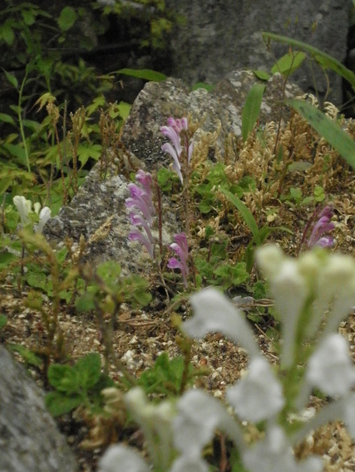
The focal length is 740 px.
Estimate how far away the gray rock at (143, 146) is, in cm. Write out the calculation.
Endpoints: (251, 71), (85, 255)
Real size ≈ 16.1 cm
Size in pixels = √((251 - 85)² + (255 - 71)²) = 248 px
Distance from the camera = focal length × real size / size in pixels = 740 × 16.1 / 248 = 48.0 cm
